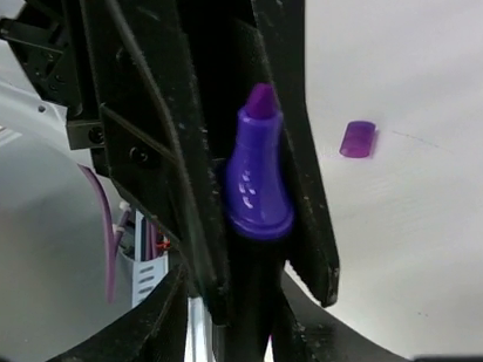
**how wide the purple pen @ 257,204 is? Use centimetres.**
About 1.1 centimetres

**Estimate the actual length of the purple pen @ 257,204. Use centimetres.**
About 2.8 centimetres

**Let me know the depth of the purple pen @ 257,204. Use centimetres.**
About 9.0 centimetres

